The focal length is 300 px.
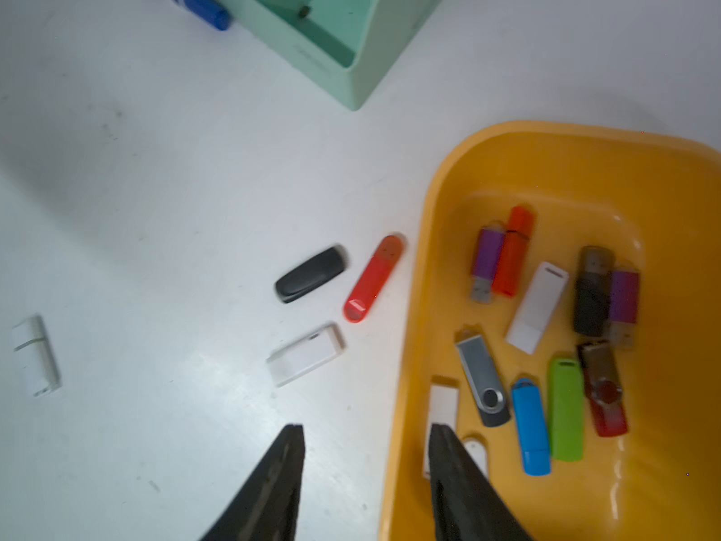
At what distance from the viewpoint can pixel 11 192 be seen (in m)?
0.23

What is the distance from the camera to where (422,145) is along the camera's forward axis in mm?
217

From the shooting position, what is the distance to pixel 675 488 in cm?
16.3

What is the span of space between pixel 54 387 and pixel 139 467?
8.6cm

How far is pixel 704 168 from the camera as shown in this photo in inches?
5.86

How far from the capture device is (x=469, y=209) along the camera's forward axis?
0.692 feet

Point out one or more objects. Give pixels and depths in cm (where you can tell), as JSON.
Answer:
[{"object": "storage box", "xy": [412, 328]}, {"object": "red drive", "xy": [373, 281], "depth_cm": 20.7}, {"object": "white drive", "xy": [305, 355], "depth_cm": 20.8}, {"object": "black drive", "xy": [309, 274], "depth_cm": 21.3}]

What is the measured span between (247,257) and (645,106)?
297 mm

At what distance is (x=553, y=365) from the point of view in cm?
19.5

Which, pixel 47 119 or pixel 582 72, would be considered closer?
pixel 582 72

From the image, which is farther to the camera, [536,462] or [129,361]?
[129,361]

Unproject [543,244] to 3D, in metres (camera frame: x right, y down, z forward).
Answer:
(0.124, -0.016, 0.207)

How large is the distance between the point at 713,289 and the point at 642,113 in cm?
12.2

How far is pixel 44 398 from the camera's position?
22.3 cm

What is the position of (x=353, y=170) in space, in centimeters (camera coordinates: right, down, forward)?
(-0.5, -6.8, 21.9)

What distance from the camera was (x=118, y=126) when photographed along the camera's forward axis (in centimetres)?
23.2

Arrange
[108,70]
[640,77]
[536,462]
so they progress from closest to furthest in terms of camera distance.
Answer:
[536,462]
[640,77]
[108,70]

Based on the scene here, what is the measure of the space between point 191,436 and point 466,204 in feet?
0.81
